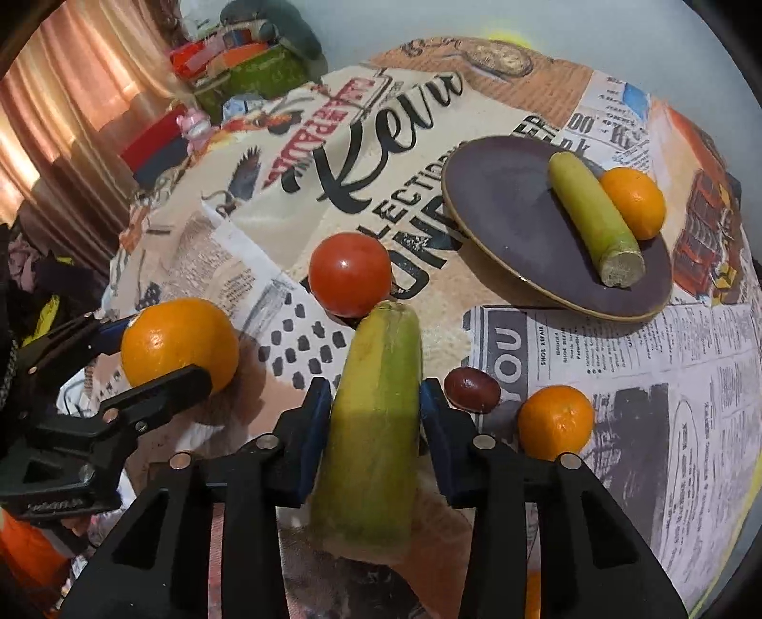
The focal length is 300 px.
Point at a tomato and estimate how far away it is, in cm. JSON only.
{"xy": [350, 267], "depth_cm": 14.6}
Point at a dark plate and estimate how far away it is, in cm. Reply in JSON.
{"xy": [496, 185], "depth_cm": 19.5}
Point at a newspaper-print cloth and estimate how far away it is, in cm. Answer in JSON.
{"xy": [353, 151], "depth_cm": 24.1}
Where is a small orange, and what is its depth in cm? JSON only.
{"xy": [170, 336], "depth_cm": 10.6}
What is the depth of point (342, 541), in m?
0.07
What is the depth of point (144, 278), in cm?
27.9
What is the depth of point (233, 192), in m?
0.26
